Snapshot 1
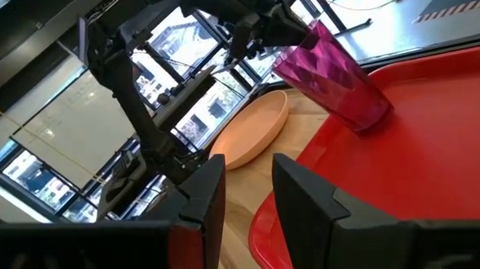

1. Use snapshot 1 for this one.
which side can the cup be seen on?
Right.
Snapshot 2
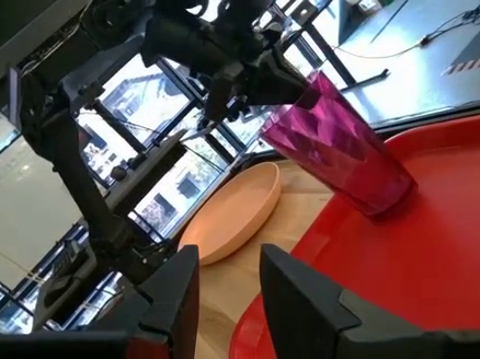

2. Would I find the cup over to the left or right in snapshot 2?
Right.
